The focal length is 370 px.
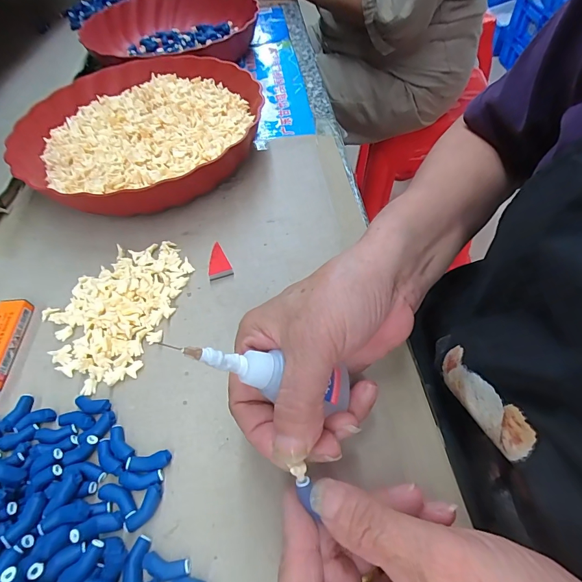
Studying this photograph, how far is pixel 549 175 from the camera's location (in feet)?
0.616

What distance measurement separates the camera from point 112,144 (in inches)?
14.71

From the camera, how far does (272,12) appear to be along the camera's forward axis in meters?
0.610

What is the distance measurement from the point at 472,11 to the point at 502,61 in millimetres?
1540

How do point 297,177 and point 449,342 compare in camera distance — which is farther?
point 297,177

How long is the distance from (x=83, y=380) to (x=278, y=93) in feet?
1.298

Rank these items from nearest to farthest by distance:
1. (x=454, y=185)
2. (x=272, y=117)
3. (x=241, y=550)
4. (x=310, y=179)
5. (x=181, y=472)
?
(x=241, y=550) < (x=181, y=472) < (x=454, y=185) < (x=310, y=179) < (x=272, y=117)

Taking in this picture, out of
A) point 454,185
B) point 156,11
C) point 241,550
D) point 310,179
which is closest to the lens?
point 241,550

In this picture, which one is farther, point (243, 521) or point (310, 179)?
point (310, 179)

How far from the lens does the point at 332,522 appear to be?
15.6cm

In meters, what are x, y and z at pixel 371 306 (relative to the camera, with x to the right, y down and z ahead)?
(0.039, 0.007, 0.182)

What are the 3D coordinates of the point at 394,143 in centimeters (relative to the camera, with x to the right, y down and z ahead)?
(25.3, -36.1, 89.9)

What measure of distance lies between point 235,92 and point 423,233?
299 mm

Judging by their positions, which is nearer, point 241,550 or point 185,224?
point 241,550

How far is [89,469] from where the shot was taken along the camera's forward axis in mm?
214

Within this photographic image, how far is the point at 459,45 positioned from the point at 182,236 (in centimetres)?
72.1

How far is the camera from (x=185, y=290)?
288 mm

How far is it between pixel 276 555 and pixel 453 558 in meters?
0.097

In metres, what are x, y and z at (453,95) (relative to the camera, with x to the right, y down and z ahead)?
(0.352, -0.425, 0.799)

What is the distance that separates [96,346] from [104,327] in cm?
1.4

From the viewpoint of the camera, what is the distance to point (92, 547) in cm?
18.5

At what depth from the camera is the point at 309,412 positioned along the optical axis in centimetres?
16.2

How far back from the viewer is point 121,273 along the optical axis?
29.1 centimetres
